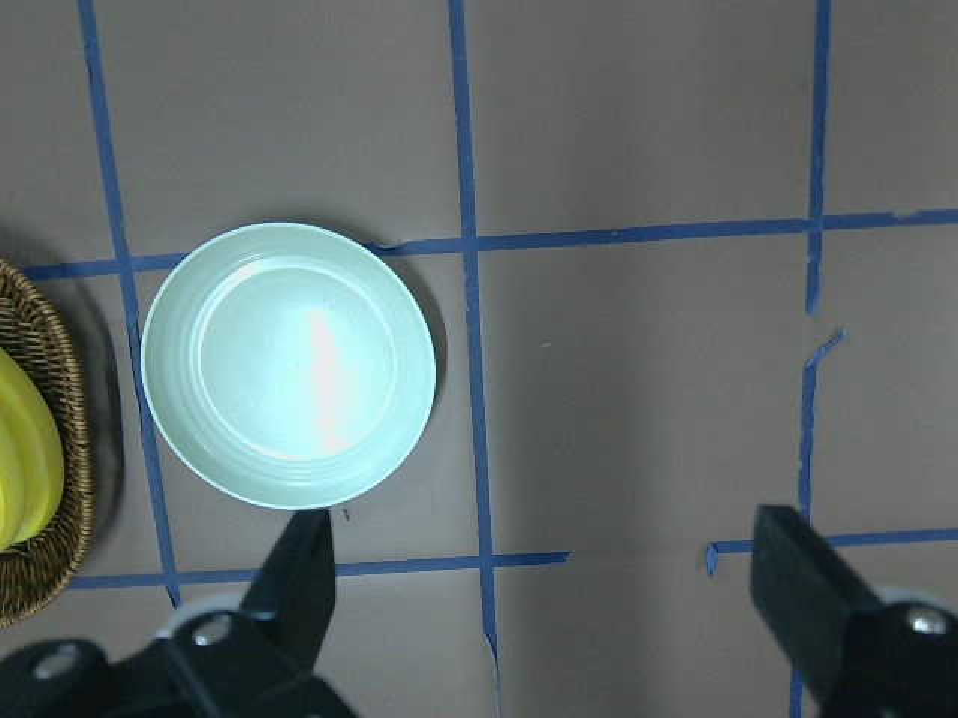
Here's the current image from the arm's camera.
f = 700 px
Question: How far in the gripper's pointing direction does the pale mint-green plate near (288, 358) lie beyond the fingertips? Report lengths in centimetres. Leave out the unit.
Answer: 32.7

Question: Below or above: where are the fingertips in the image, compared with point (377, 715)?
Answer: above

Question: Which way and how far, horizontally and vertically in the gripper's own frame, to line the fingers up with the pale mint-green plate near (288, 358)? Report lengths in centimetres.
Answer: 16.1 left; 3.1 down

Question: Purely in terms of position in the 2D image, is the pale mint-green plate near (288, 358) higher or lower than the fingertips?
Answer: higher

